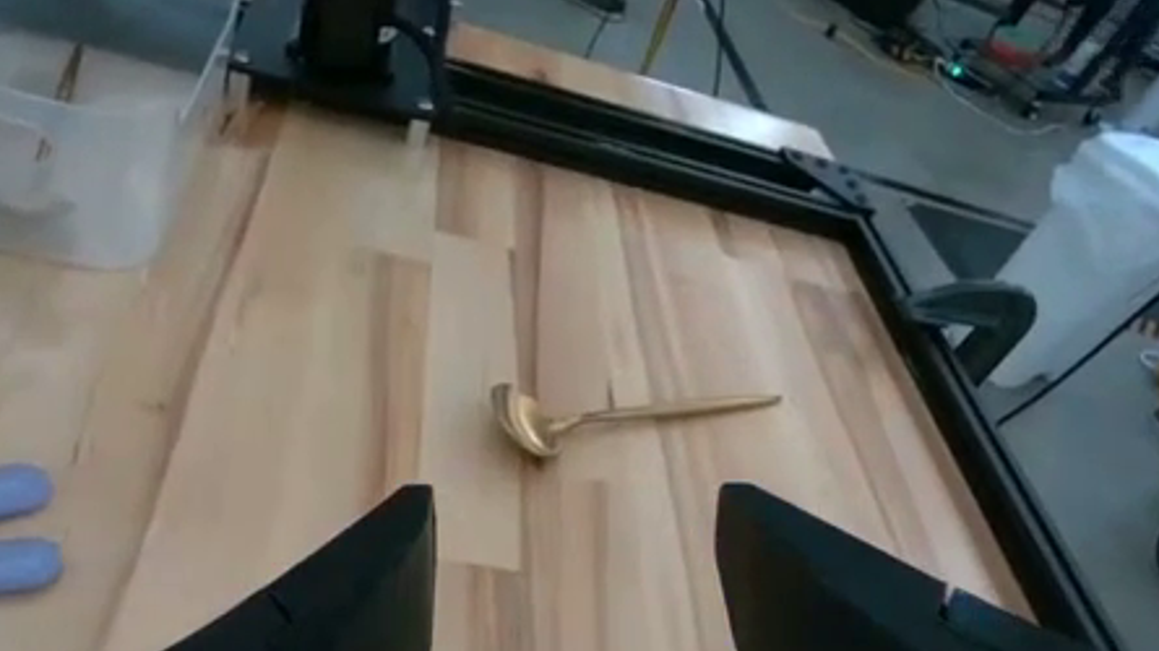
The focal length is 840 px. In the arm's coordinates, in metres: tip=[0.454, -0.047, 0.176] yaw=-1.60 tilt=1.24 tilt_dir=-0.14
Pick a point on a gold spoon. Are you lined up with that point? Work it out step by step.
Gold spoon: pixel (626, 417)
Going straight down, the gripper lands: below the image
Gap right in the image ≈ 0.100 m
Gap up in the image ≈ 0.215 m
Image right, in the arm's axes = (cos(yaw), sin(yaw)) = (cos(-1.60), sin(-1.60)) = (-0.029, -1.000)
Image up, in the arm's axes = (-sin(yaw), cos(yaw)) = (1.000, -0.029)
Move = gap right · image right + gap up · image up = 0.100 · (-0.029, -1.000) + 0.215 · (1.000, -0.029) = (0.212, -0.106) m
New position = tip + move = (0.454, -0.047) + (0.212, -0.106) = (0.666, -0.153) m
Distance to move = √(0.212² + (-0.106)²) = 0.237 m
Lined up (within 0.02 m)? 0.237 ≥ 0.02, so no
